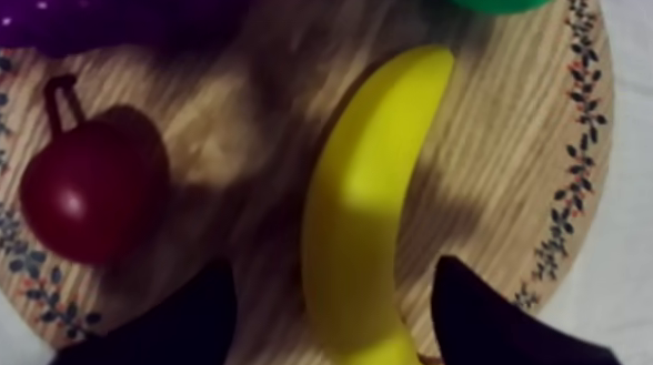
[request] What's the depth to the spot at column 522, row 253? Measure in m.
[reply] 0.187 m.
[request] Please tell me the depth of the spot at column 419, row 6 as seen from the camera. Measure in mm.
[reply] 162 mm.
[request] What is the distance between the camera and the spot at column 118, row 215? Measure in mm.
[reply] 115 mm.
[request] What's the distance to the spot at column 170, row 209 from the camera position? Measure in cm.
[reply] 15.5 cm.
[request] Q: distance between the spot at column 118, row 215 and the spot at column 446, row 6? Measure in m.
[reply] 0.146 m.
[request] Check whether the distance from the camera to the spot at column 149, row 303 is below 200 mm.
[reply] Yes.
